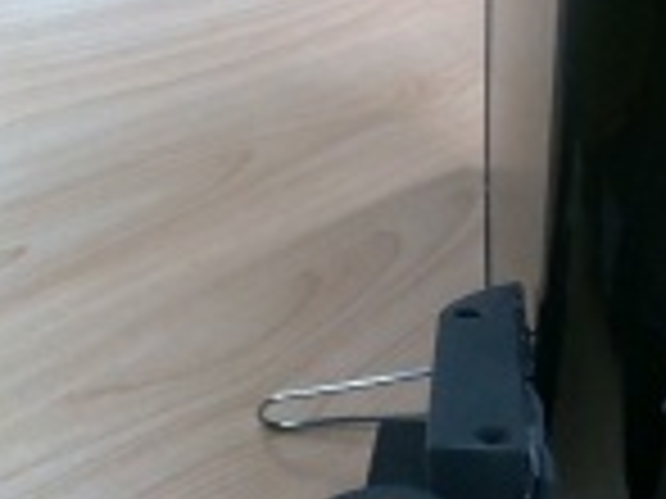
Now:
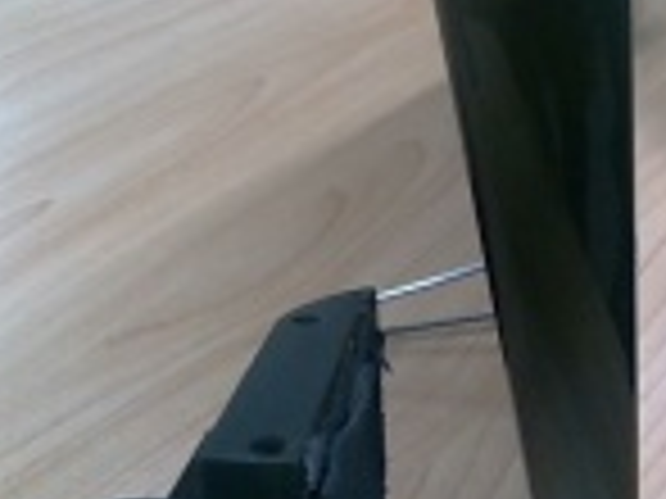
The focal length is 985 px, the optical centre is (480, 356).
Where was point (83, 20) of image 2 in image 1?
[79, 72]
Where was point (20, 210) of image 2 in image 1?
out of view
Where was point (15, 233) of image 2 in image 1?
out of view
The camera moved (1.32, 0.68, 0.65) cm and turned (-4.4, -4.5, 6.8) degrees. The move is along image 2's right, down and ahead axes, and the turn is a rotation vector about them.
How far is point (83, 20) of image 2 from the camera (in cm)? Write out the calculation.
Same point in image 1: (79, 72)
Lens distortion: small
Corrected for the turn = (79, 72) rotated by (4.4, 4.5, -6.8) degrees = (124, 43)
Disparity in x = 124 - 83 = 41 px
Pixels from centre = 124 - 480 = -356 px
Depth = (focal length × move right - pixels from centre × move ahead) / disparity = (985 × 1.32 - (-356) × 0.65) / 41 = (1300.2 - (-231.4)) / 41 = 1531.6 / 41 = 37.4 cm
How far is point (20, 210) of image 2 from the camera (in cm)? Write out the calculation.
Same point in image 1: out of view, so can't triangulate
Depth by eye ≈ 31.0 cm
